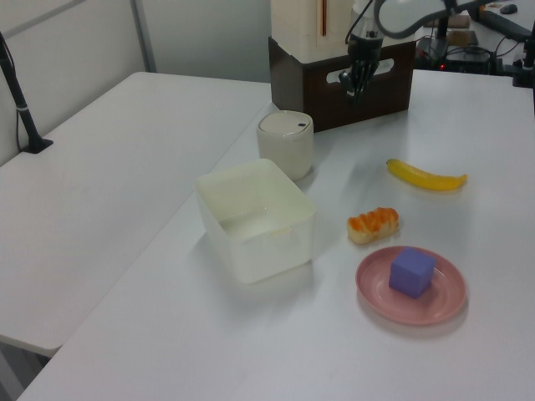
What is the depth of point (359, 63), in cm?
118.5
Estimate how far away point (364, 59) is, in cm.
116.4
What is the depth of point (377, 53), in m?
1.163
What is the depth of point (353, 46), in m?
1.161
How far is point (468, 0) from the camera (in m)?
0.907
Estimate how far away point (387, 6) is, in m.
0.968
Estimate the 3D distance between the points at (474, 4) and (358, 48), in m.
0.294
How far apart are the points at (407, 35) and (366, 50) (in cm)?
16.3
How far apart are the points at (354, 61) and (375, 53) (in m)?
0.050
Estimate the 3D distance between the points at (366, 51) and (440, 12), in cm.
23.2
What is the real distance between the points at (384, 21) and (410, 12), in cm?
5.0
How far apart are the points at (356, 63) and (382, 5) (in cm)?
20.9
